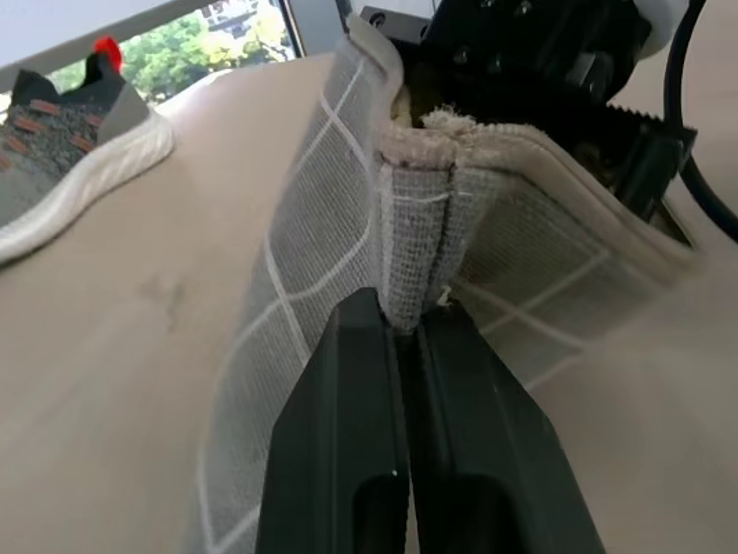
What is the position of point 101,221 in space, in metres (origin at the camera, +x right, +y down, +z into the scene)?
(-0.192, -0.040, 0.381)

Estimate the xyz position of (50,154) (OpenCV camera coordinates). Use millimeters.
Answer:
(-242, -94, 399)

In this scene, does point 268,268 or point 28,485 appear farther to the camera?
point 28,485

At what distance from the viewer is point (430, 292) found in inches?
3.17

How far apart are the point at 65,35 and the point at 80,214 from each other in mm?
489

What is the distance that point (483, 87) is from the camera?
0.467 ft

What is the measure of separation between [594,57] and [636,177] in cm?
3.6

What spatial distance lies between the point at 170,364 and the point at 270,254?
0.354ft

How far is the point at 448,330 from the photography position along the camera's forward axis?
7.8 cm

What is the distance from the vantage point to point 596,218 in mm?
86

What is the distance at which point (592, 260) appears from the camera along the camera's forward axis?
9.4cm

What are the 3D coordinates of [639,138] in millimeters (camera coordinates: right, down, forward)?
(63, -32, 129)

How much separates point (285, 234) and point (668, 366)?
112mm

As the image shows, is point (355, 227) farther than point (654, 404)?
No

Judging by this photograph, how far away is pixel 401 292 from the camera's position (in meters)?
0.080

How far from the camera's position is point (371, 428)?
64 mm

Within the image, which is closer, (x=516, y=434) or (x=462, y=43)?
(x=516, y=434)

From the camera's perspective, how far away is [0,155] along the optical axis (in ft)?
1.269

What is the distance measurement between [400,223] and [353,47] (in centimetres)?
7.3

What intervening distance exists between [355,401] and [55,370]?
0.224 metres

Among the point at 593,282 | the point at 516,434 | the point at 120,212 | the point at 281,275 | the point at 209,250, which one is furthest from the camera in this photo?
the point at 120,212

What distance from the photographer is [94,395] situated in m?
0.219

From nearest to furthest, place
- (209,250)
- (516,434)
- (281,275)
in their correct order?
(516,434) → (281,275) → (209,250)
